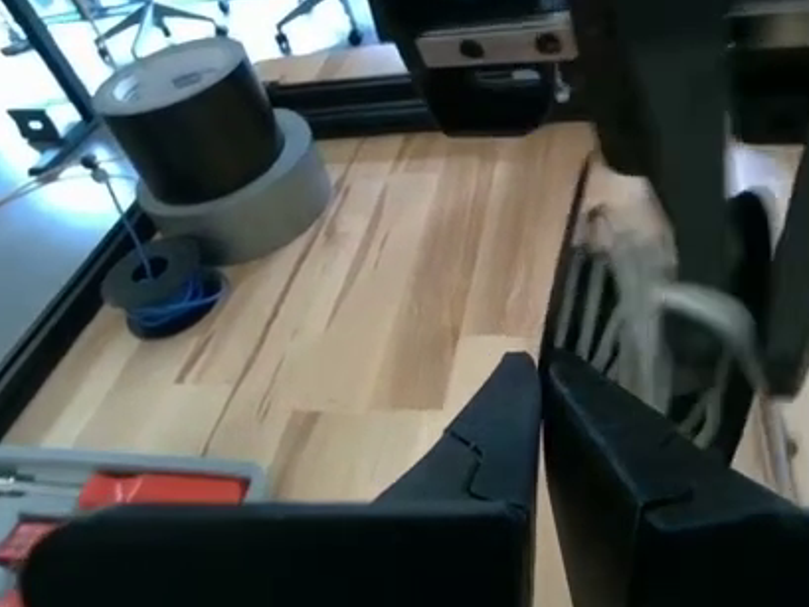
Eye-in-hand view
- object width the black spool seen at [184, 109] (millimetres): 101
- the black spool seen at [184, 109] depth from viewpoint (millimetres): 406
